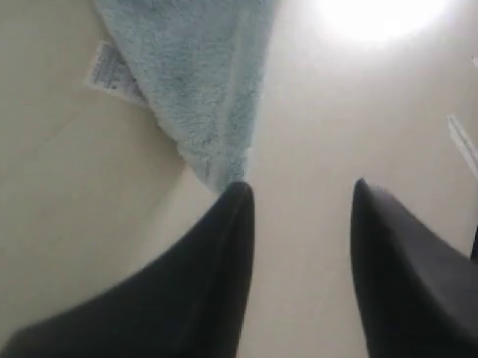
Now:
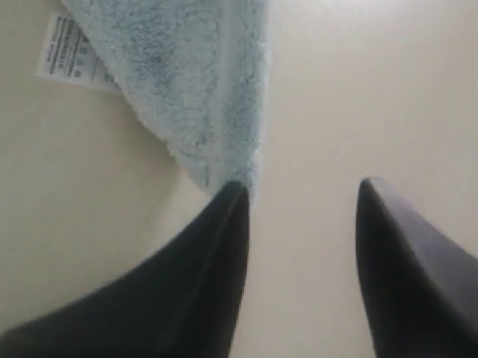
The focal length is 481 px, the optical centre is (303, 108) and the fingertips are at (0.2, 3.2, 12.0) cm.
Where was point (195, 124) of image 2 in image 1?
[204, 127]
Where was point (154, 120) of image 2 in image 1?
[171, 124]
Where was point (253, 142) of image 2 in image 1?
[248, 141]
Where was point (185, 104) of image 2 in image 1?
[198, 112]
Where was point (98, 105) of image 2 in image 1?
[126, 113]
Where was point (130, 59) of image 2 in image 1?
[159, 77]
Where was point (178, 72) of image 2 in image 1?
[195, 89]
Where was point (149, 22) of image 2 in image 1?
[176, 52]
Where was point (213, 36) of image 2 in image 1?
[225, 64]
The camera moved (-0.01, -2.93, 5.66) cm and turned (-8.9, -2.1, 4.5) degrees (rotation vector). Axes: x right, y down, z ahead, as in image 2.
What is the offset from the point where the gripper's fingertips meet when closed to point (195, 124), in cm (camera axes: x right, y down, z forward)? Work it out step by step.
Match in image 1: (204, 127)
Lens distortion: small
Corrected for the turn = (204, 127) rotated by (8.9, 2.1, -4.5) degrees = (221, 59)
Disparity in y = 59 - 124 = -65 px
Pixels from centre = 59 - 108 = -49 px
Depth = (focal length · move down - pixels from centre · move ahead) / disparity = (481 · (-2.93) - (-49) · 5.66) / (-65) = (-1409.33 - (-277.34)) / (-65) = -1131.99 / (-65) = 17.4 cm
Right of the camera = (x - centre x) · depth / focal length = (195 - 303) · 17.4 / 481 = -3.9 cm
Down from the camera = (y - centre y) · depth / focal length = (124 - 108) · 17.4 / 481 = 0.6 cm
Offset = (right, down, depth) - fingertips = (-3.9, 0.6, 17.4) - (0.2, 3.2, 12.0) = (-4.1, -2.6, 5.4) cm
Between the fingers? no
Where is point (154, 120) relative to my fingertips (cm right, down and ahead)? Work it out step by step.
Match in image 1: (171, 124)
Lens distortion: small
Corrected for the turn = (171, 124) rotated by (8.9, 2.1, -4.5) degrees = (188, 59)
Disparity in y = 59 - 120 = -61 px
Pixels from centre = 59 - 108 = -49 px
Depth = (focal length · move down - pixels from centre · move ahead) / disparity = (481 · (-2.93) - (-49) · 5.66) / (-61) = (-1409.33 - (-277.34)) / (-61) = -1131.99 / (-61) = 18.6 cm
Right of the camera = (x - centre x) · depth / focal length = (154 - 303) · 18.6 / 481 = -5.8 cm
Down from the camera = (y - centre y) · depth / focal length = (120 - 108) · 18.6 / 481 = 0.5 cm
Offset = (right, down, depth) - fingertips = (-5.8, 0.5, 18.6) - (0.2, 3.2, 12.0) = (-6.0, -2.7, 6.6) cm
Between the fingers? no
